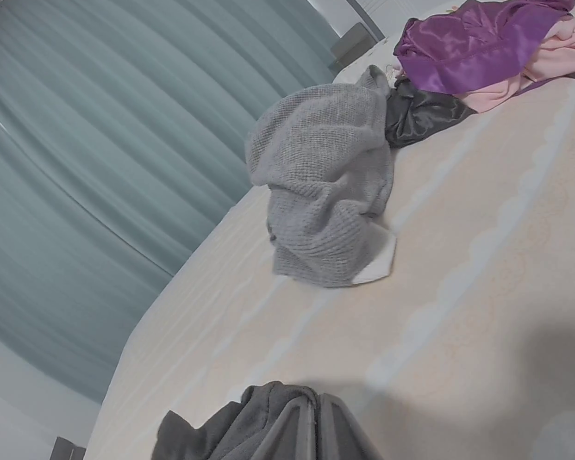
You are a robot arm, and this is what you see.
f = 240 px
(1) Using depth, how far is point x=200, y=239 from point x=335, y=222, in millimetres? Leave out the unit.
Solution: 1357
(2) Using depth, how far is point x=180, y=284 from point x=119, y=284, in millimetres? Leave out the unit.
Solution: 965
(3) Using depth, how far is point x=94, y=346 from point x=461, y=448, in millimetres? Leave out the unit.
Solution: 2195
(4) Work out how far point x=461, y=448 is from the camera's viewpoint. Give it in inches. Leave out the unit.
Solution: 1.9
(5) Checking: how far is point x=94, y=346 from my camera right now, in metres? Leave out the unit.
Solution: 1.411
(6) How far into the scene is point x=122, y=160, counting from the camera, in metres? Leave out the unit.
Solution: 1.172
